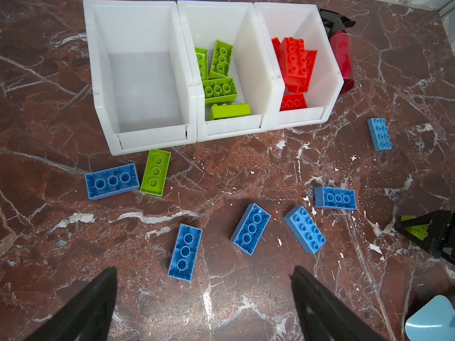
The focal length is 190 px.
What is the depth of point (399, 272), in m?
0.34
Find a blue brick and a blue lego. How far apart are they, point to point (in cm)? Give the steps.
Blue brick: pixel (245, 237), depth ≈ 28.5 cm
Blue lego: pixel (300, 223), depth ≈ 30.3 cm
Offset in the image plane ≈ 9.2 cm
Depth offset = 30.3 − 28.5 = 1.8 cm
Straight-line distance = √(offset in the image plane² + depth offset²) = √(9.2² + 1.8²) = 9.4 cm
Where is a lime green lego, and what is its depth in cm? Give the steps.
Position in the image: (152, 185)
Opposite edges: (145, 170), (166, 174)
Apparent span = √((166 − 145)² + (174 − 170)²) = 21 px
True span ≈ 3.2 cm
Distance = focal length × true span ÷ apparent span = 190 × 3.2 ÷ 21 = 29.0 cm
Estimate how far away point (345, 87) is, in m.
0.37
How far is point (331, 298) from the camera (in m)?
0.07
